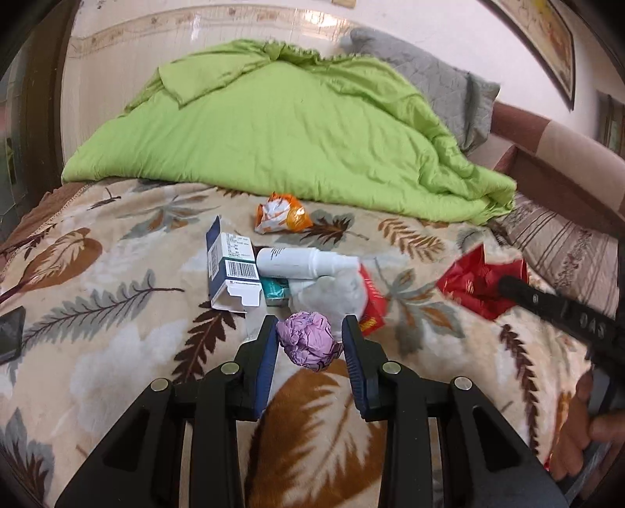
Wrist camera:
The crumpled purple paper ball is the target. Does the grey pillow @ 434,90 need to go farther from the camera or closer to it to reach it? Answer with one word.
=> closer
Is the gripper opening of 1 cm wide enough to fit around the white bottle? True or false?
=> false
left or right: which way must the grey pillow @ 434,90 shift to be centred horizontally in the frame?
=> left
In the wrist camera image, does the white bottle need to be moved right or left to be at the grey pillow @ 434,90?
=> right
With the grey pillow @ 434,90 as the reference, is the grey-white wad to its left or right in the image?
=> left
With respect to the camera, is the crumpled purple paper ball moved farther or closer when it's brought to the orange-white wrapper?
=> farther
